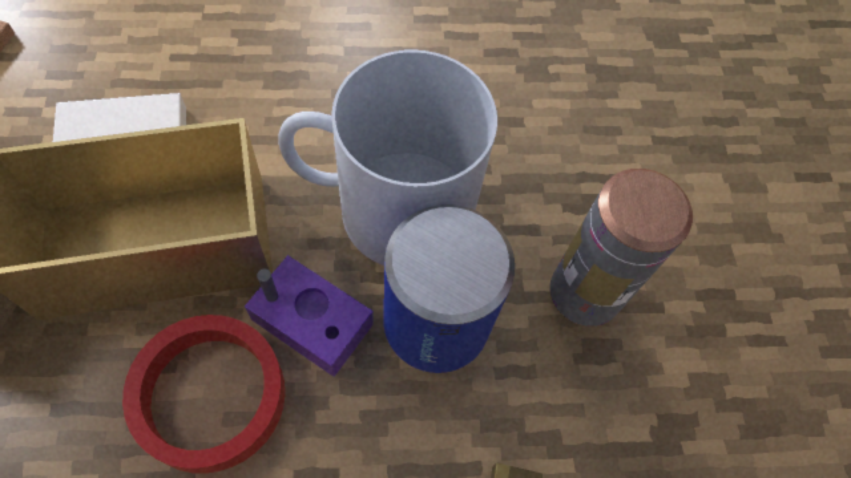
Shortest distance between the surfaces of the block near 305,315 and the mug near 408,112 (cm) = 4.0 centimetres
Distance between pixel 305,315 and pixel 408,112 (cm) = 16.0 centimetres
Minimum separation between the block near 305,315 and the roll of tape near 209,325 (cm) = 0.8 centimetres
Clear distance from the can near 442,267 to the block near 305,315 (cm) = 0.7 centimetres
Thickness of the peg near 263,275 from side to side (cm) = 0.8 centimetres
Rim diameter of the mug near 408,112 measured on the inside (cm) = 9.5 centimetres
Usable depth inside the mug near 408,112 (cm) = 11.6 centimetres
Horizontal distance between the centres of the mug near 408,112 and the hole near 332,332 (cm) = 11.8 centimetres
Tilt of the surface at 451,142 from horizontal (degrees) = 90°
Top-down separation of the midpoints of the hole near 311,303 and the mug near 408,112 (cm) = 10.8 centimetres
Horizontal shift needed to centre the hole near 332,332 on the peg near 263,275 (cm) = 4.7 centimetres
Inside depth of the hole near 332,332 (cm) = 1.4 centimetres
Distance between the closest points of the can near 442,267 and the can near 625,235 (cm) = 4.7 centimetres
